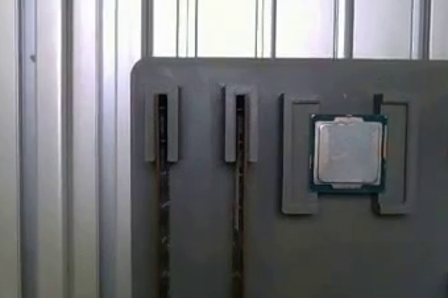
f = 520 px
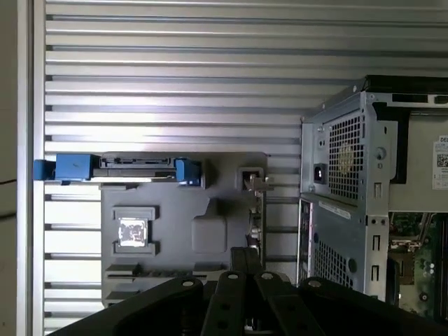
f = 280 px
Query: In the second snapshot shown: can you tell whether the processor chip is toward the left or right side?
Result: Left
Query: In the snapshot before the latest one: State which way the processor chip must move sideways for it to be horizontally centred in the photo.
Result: Left
